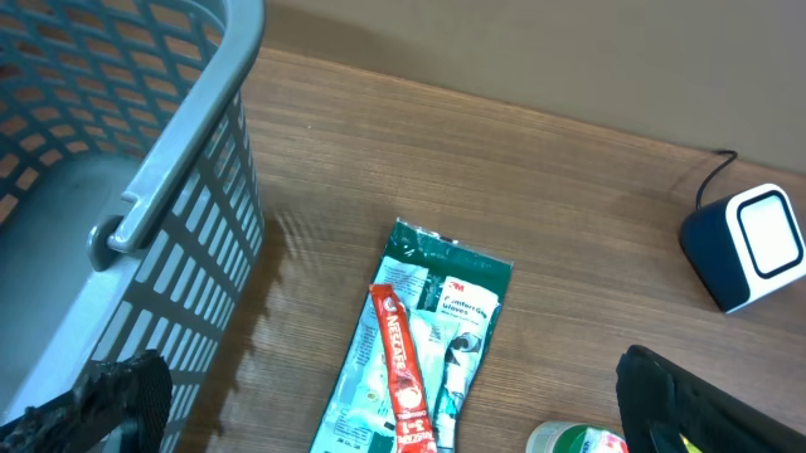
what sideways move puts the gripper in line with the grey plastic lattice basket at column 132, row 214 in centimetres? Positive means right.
-10.5
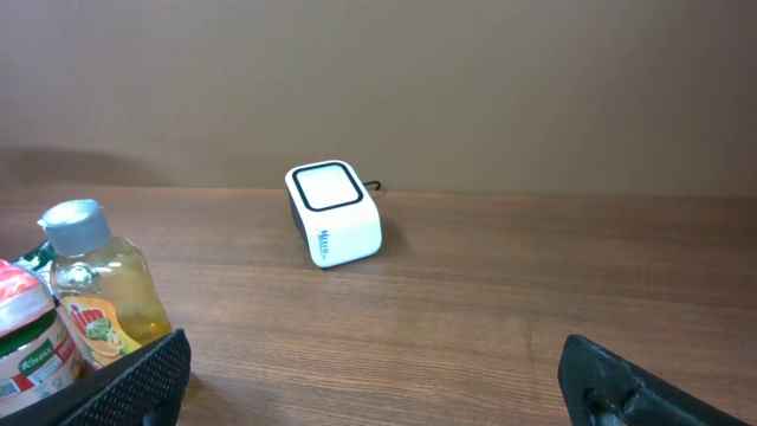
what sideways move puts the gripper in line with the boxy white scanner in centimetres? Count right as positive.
-4.7
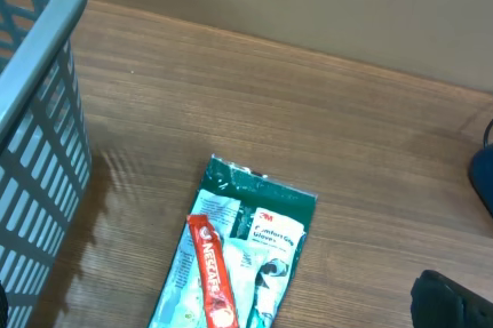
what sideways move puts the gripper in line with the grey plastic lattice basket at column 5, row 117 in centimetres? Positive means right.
-9.6
